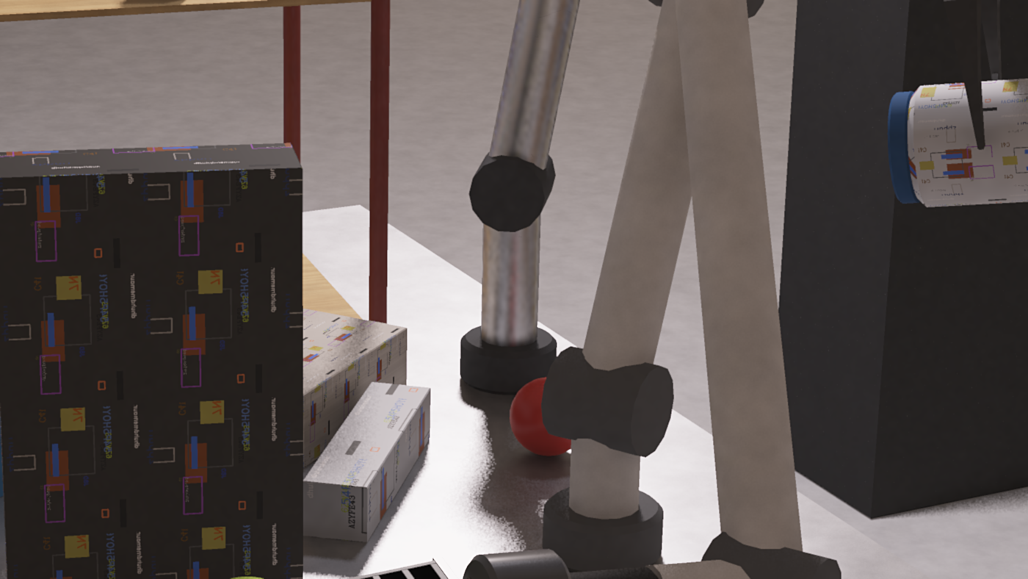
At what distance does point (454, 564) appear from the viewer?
68.11 inches

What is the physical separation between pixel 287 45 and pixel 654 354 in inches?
27.11

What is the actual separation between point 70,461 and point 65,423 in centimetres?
2.5

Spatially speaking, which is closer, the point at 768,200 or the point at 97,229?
the point at 97,229

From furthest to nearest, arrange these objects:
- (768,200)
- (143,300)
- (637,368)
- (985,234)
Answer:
(768,200) → (985,234) → (637,368) → (143,300)

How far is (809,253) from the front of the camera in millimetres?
3840

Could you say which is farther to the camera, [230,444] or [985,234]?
[985,234]

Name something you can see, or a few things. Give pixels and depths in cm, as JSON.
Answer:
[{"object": "box", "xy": [366, 462], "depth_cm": 178.6}]

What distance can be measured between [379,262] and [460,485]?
0.298 metres

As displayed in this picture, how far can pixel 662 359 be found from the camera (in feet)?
14.420

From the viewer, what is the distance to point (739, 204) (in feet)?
5.263

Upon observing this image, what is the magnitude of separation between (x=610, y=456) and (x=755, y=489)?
0.215m

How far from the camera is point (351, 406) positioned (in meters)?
1.929

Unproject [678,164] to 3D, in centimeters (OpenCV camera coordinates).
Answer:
(10.6, -8.1, 170.2)

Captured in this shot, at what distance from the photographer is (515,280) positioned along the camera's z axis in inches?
78.96

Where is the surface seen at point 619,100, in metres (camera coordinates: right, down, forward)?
(0.239, -0.429, 5.989)

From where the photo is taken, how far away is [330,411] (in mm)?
1900

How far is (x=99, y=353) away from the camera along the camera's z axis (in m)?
1.588
